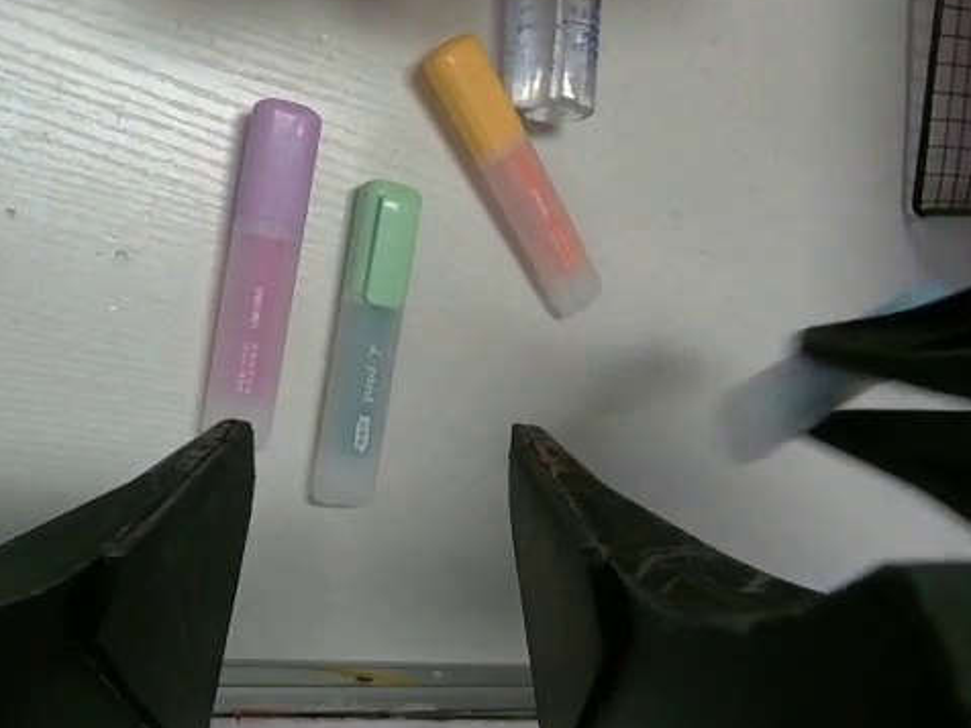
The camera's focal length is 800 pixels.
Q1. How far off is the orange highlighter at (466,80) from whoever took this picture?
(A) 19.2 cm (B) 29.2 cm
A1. (B)

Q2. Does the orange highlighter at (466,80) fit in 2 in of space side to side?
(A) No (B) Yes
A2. (B)

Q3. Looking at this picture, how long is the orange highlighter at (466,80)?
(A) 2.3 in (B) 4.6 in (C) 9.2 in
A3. (B)

